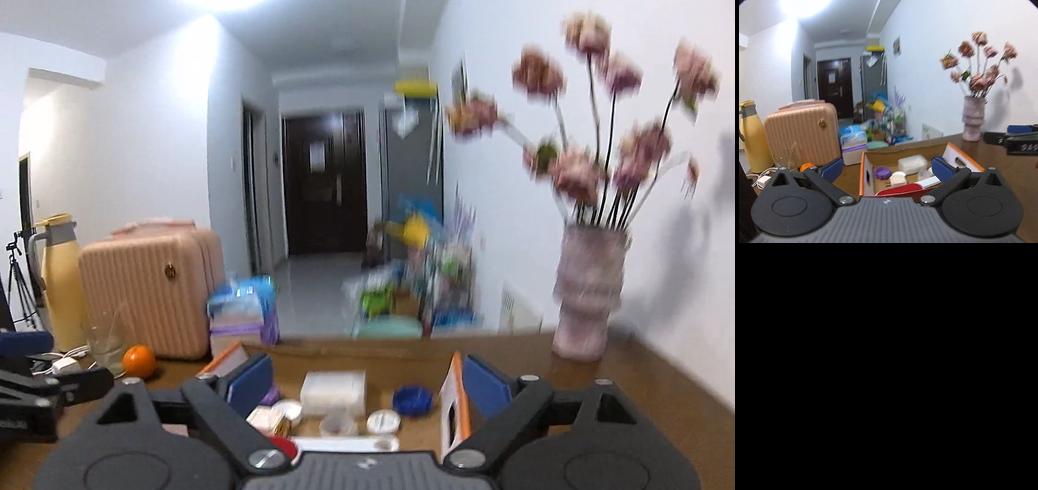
How far apart, point to point, are the pink ribbed case seen at column 802, row 135 and point column 903, row 111? Roughly is fine. Tell me briefly.
It's about 188 cm.
For this photo, is the purple lid seen at column 882, row 172 or the white plug adapter seen at column 898, row 180 closer to the camera? Tell me briefly.
Should be the white plug adapter.
Can you tell how far point column 871, row 193 is from the camera? Roughly is fine. Tell me briefly.
It's 34 cm away.
Does the pink ribbed case seen at column 802, row 135 sit beyond the 110 cm mark from the camera?
no
How far does point column 850, row 66 lie from the point of view of this shot? Roughly is fine. Tell me briefly.
428 cm from the camera.
need distance the purple lid seen at column 882, row 172 to the white plug adapter seen at column 898, row 180
Roughly is fine. Tell me briefly.
Around 8 cm, point to point.
Tell me the distance from the viewpoint to point column 779, row 92. Roughly is fine. Tell me briefly.
Its depth is about 201 cm.
camera to point column 917, row 49 distance pls
Roughly is fine. Tell me briefly.
That's 155 cm.
